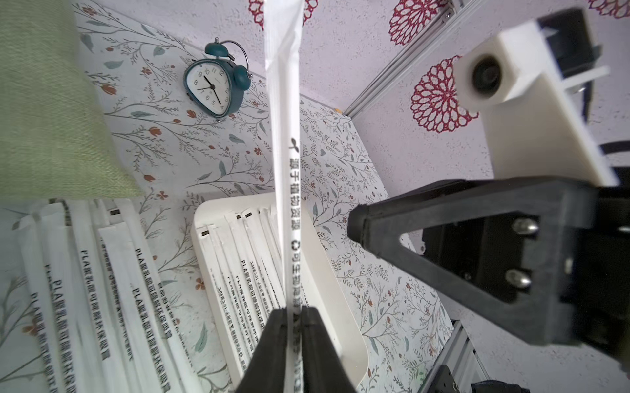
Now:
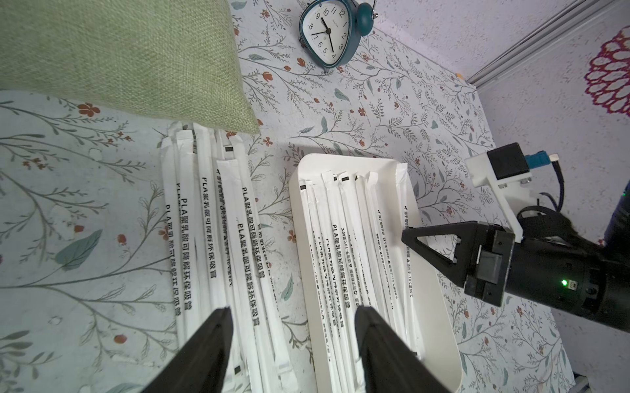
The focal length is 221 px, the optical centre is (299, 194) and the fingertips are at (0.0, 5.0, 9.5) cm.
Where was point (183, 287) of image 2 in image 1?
[64, 384]
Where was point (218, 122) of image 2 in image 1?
[90, 194]
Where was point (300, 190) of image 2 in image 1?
[200, 237]
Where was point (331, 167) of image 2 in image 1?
[232, 208]
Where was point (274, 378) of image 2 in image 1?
out of view
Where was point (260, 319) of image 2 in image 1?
[171, 382]
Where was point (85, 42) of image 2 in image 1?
out of view
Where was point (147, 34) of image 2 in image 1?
out of view
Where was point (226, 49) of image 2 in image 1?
[90, 125]
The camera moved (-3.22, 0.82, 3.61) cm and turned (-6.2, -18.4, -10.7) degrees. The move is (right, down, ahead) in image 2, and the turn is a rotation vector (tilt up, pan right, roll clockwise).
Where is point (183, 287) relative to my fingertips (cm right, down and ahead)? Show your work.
Match in image 1: (64, 384)
Lens distortion: small
Corrected for the turn = (64, 384) rotated by (6.2, 18.4, 10.7) degrees = (170, 282)
Shift in x = 170 - 183 = -13 px
Pixels from centre = 170 - 299 = -129 px
Depth = (focal length * move right - pixels from centre * move ahead) / shift = (221 * (-3.22) - (-129) * 3.61) / (-13) = (-711.62 - (-465.69)) / (-13) = -245.93 / (-13) = 18.9 cm
Right of the camera ~ -10.0 cm
Down from the camera ~ 7.5 cm
From the fingertips = (right, down, depth) - fingertips = (-10.0, 7.5, 18.9) - (0.0, 5.0, 9.5) = (-10.0, 2.5, 9.4) cm
Between the fingers? no
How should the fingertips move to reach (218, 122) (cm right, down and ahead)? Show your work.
Match in image 1: (90, 194)
Lens distortion: small, but non-square pixels can throw off triangulation
Estimated depth ~ 17.7 cm
Right of the camera ~ -6.5 cm
Down from the camera ~ -5.4 cm
From the fingertips = (right, down, depth) - fingertips = (-6.5, -5.4, 17.7) - (0.0, 5.0, 9.5) = (-6.5, -10.4, 8.2) cm
Between the fingers? no
